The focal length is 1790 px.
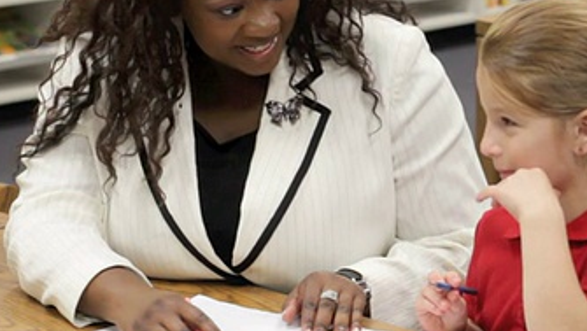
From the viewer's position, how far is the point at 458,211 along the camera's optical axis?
2271 mm

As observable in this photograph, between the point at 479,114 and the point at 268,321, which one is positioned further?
the point at 479,114

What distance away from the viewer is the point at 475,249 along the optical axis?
2.02 metres

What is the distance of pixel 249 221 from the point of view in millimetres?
2168

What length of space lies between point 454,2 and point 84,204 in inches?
200

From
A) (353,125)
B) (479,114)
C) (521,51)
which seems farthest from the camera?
(479,114)

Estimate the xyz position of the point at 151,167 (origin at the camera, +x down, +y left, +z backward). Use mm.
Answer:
(2, 174, -2221)

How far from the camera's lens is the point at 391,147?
7.36 feet

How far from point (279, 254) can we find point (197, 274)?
10 centimetres

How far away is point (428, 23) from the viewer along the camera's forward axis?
6948 millimetres

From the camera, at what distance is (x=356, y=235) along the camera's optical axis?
7.26ft

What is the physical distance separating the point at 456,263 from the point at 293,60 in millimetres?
326

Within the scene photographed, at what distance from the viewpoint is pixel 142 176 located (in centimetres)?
223

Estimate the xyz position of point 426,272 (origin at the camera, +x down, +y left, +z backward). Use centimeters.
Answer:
(13, -16, -218)

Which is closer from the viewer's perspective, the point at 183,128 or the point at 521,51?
the point at 521,51

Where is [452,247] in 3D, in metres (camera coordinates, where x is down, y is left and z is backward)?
(0.10, -0.20, -2.24)

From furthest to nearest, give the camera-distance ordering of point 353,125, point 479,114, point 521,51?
point 479,114 → point 353,125 → point 521,51

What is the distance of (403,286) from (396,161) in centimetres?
18

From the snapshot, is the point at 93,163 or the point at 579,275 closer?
the point at 579,275

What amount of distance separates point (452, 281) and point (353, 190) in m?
0.31

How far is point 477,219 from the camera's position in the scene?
2.30 m

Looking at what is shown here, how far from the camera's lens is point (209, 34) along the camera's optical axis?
2.15 m

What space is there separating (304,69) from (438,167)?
0.21 metres
